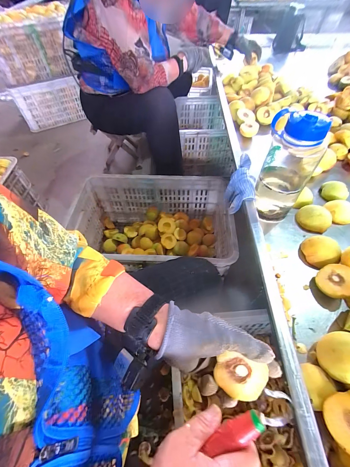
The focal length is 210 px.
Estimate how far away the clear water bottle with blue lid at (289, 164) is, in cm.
42.5
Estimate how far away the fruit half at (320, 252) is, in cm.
41.3
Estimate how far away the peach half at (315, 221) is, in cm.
46.4
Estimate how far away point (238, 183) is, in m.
0.488
